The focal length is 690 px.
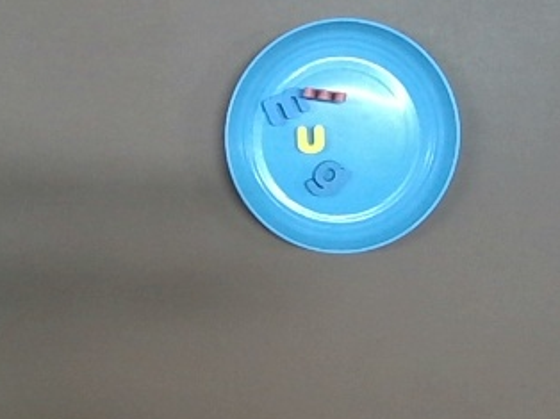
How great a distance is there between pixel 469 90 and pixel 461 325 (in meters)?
0.212

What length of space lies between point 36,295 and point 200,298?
15.0 centimetres

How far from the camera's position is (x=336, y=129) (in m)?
0.596

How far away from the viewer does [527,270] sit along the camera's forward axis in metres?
0.620

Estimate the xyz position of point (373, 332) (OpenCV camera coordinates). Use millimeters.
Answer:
(85, 112, 631)

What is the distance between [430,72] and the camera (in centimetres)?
57.5

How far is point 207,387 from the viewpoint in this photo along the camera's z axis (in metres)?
0.641

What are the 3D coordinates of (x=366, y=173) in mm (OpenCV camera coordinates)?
(75, -31, 601)

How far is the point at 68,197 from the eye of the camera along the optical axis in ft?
2.017

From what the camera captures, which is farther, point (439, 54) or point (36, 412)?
point (36, 412)

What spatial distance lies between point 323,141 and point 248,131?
0.065 m

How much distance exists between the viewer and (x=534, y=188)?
1.997 ft

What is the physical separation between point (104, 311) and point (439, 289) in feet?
1.001

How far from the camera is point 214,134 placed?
0.605 metres

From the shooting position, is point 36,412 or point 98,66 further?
point 36,412

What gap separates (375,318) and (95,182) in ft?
0.916

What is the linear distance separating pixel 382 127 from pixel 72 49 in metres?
0.277

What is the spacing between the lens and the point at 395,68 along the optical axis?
22.99 inches

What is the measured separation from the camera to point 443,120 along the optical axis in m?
0.584

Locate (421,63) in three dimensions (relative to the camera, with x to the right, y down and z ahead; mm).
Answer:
(118, -122, 574)
